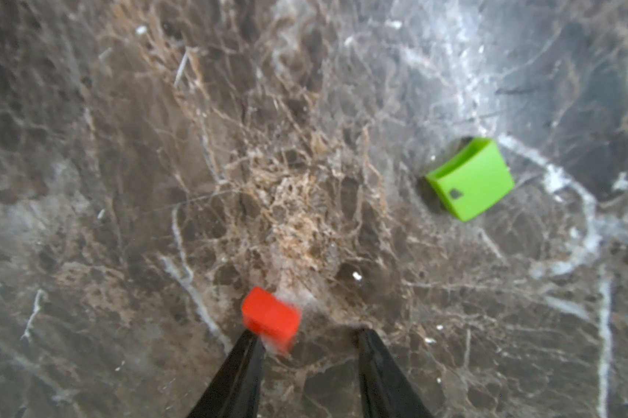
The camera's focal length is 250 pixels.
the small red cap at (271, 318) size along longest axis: 2 centimeters.
